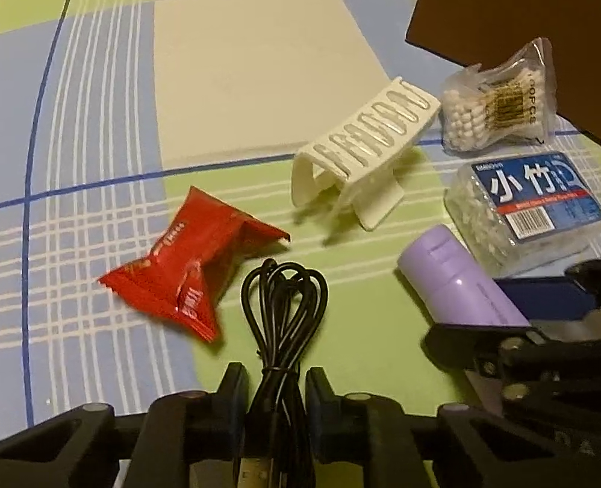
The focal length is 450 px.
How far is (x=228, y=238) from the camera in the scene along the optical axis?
170mm

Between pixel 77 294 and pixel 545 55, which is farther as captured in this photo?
pixel 545 55

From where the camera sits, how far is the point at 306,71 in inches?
10.57

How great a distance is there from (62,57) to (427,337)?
0.277 metres

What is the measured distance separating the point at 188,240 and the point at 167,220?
0.140ft

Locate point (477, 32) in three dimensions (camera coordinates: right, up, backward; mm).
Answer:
(123, 147, -271)

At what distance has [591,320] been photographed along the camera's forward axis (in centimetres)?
20.8

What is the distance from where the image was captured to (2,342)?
161 mm

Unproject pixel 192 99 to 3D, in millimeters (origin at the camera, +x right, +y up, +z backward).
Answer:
(-61, 84, -244)

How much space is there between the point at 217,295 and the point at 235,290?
1.7cm

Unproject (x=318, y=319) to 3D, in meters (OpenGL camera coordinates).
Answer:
(0.007, -0.030, -0.179)

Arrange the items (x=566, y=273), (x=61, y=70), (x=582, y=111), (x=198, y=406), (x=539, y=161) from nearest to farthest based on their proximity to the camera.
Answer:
(x=198, y=406) < (x=566, y=273) < (x=539, y=161) < (x=61, y=70) < (x=582, y=111)

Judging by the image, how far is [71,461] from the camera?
6.6 centimetres

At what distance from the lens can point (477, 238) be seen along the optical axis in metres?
0.212

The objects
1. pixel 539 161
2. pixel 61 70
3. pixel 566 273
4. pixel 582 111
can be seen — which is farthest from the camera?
pixel 582 111

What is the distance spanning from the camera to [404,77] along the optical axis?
0.922ft

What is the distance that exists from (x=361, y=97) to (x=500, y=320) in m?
0.160

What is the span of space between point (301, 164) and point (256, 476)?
0.119 meters

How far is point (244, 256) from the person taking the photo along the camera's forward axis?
199 mm

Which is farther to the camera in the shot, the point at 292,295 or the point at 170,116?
the point at 170,116

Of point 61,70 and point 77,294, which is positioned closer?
point 77,294

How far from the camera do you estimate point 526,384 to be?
109mm

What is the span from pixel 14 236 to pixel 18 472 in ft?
0.535
